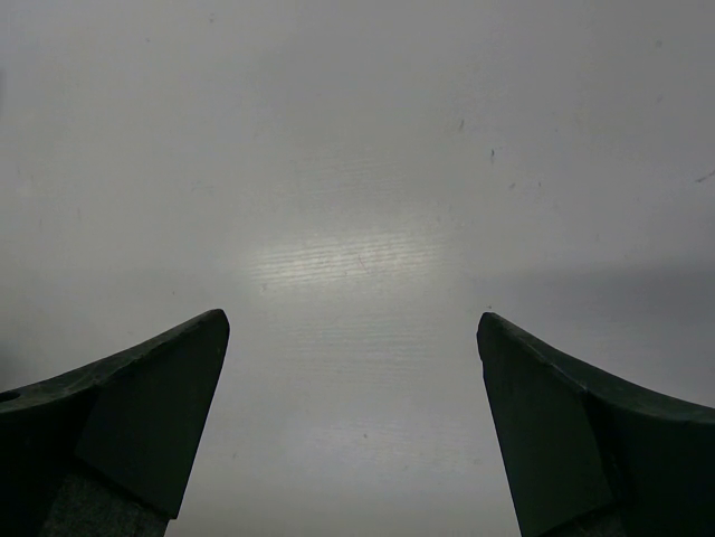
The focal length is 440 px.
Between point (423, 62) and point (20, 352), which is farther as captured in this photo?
point (20, 352)

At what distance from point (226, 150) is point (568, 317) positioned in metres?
0.342

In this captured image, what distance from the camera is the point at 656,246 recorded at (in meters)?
0.316

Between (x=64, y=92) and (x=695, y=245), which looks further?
(x=64, y=92)

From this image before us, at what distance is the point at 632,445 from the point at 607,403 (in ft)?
0.042

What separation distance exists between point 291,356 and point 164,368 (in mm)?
314

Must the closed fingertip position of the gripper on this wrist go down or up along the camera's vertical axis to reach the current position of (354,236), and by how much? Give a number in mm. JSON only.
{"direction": "up", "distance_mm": 44}

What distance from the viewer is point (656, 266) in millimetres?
316

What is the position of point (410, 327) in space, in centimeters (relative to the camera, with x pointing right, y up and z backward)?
(3.7, -5.3, -37.7)

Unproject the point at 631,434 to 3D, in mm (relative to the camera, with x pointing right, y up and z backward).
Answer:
(37, -24, -60)

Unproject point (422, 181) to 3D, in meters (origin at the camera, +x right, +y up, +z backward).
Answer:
(0.046, 0.070, -0.368)

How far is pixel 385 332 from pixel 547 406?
29.7 centimetres

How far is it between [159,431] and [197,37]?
17.18 inches

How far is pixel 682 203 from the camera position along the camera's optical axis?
31.0 centimetres

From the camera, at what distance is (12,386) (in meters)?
0.540

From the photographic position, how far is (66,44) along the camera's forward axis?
0.486m

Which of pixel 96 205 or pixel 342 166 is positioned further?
pixel 96 205

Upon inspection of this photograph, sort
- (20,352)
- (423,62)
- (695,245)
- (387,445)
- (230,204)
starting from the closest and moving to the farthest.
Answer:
(695,245), (423,62), (387,445), (230,204), (20,352)

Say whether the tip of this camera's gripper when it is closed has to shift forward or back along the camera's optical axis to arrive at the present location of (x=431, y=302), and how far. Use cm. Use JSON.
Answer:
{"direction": "forward", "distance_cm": 22.1}

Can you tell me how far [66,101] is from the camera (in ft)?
1.609

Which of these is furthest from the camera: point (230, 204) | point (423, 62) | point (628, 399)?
point (230, 204)

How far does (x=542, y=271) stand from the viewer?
0.342m

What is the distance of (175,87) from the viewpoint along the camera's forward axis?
0.441 metres

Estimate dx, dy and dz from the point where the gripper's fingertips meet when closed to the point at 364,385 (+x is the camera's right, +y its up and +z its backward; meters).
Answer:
(0.003, -0.088, -0.244)

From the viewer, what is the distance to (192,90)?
1.428 ft

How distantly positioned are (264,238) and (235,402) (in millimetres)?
167

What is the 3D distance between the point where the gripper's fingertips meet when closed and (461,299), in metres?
0.229
